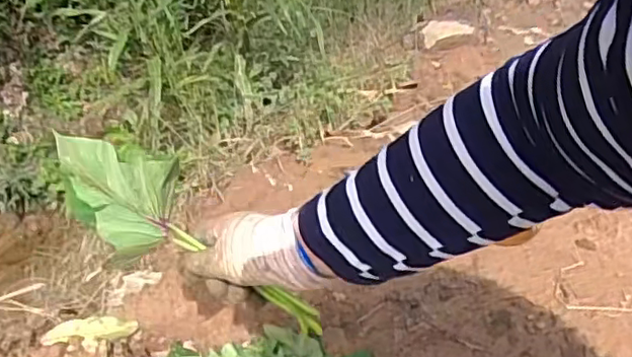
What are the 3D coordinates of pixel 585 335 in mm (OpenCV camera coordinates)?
(400, 232, 928)

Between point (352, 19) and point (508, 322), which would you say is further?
point (352, 19)

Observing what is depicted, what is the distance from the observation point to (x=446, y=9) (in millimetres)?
2283

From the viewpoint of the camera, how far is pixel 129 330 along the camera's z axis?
1.154m

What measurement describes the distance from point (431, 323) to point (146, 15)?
3.895 feet

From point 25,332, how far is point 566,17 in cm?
215.6

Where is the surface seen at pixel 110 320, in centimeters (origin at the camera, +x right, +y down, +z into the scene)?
(-37.7, 26.2, 115.1)

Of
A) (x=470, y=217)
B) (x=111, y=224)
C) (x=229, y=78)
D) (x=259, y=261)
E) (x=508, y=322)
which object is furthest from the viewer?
(x=229, y=78)

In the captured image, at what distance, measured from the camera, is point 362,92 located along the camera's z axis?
1.609 meters

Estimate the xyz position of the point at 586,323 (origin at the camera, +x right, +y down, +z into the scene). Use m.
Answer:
(0.412, 0.220, 0.953)

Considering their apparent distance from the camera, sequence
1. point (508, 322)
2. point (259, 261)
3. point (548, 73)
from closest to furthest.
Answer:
point (548, 73), point (259, 261), point (508, 322)

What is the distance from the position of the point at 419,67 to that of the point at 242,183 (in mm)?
762

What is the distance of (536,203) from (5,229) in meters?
2.698

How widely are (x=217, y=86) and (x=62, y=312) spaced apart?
0.722m

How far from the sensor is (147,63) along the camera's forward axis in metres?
1.570

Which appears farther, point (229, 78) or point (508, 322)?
point (229, 78)

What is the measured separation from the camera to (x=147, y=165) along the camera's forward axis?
0.519 m

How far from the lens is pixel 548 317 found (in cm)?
96.7

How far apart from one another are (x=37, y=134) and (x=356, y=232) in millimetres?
2608

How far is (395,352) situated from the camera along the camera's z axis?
3.070ft

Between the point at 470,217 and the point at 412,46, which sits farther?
the point at 412,46

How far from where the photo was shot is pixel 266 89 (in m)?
1.716

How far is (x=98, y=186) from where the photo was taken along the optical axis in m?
0.559
